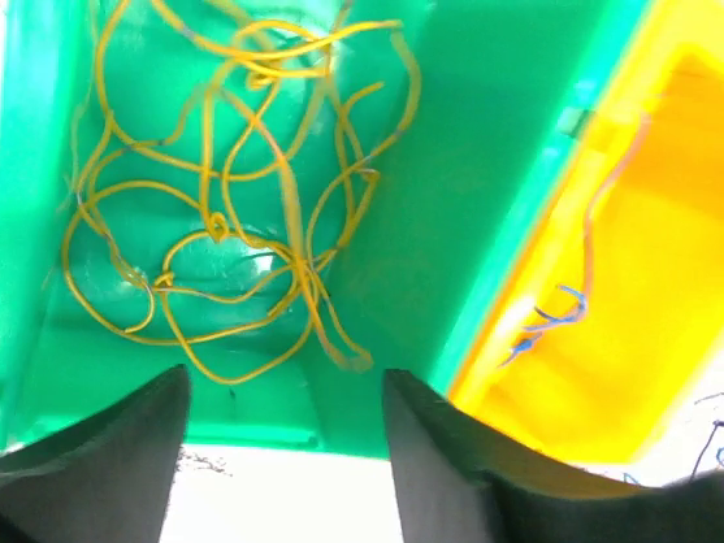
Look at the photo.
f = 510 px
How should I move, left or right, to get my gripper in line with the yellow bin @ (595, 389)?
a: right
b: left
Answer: a
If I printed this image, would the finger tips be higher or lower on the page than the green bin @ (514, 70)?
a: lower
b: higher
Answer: a
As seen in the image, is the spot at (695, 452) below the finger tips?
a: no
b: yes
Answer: b
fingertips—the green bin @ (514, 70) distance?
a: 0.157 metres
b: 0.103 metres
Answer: b
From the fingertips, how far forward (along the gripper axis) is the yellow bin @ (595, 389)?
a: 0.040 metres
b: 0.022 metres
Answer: a
